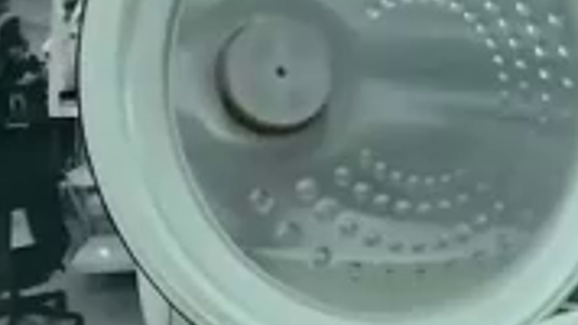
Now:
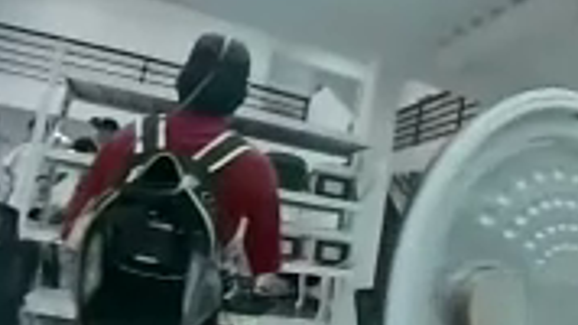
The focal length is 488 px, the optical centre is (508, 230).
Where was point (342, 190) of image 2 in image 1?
hidden
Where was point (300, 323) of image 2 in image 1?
hidden
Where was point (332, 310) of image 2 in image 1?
hidden
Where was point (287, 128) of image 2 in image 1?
out of view
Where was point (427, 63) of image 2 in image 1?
out of view
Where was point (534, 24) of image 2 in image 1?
out of view
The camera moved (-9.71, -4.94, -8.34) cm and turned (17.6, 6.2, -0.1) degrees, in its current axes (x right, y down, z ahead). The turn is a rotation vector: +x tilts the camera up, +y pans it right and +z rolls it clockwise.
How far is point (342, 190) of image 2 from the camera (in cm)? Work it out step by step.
Match in image 1: hidden, so can't triangulate
Depth ≈ 313.3 cm
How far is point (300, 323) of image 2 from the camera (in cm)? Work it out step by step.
Match in image 1: hidden, so can't triangulate
Depth ≈ 305.8 cm
